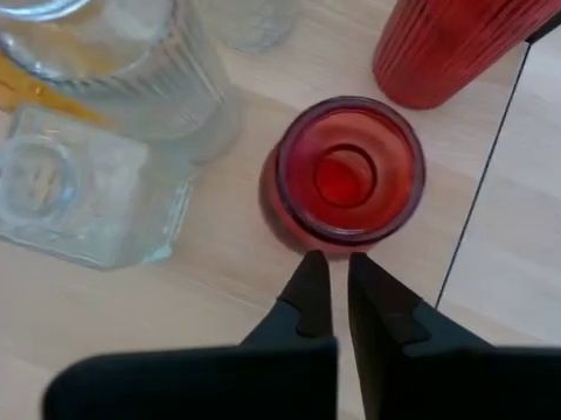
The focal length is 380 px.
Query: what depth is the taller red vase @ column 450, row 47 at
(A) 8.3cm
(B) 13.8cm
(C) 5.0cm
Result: B
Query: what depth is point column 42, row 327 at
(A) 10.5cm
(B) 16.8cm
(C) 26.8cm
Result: C
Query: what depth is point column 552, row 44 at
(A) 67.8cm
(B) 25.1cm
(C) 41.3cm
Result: B
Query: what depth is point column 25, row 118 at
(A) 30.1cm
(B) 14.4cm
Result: B
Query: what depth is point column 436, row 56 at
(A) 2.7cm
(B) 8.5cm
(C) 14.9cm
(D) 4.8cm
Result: C
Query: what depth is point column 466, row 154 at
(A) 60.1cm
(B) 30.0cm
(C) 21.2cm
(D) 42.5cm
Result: C
